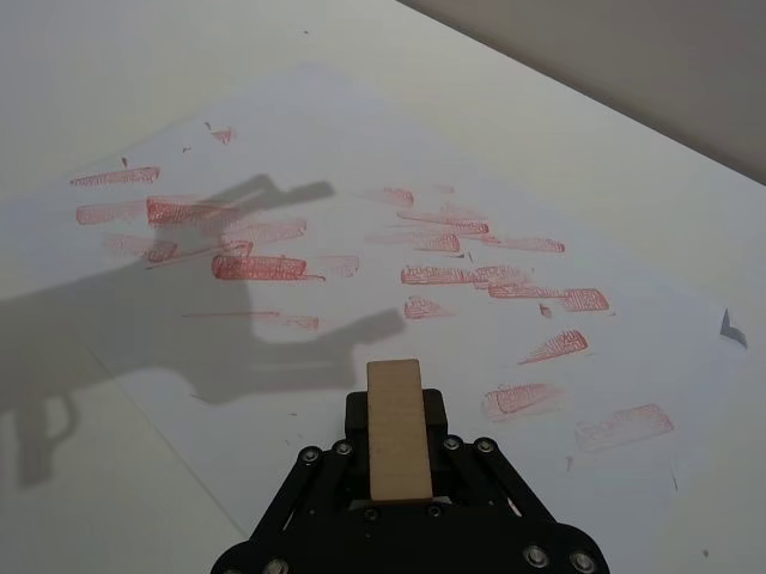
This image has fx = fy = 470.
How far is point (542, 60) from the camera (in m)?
0.34
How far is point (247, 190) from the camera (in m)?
0.24
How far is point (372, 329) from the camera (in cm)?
20.4
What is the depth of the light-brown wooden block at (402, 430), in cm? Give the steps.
Real size ≈ 1.7 cm
Edge pixels: (369, 432), (425, 429)
Apparent size = √((425 - 369)² + (432 - 429)²) = 56 px
Distance from the camera = focal length · real size / apparent size = 470 · 1.7 / 56 = 14.3 cm
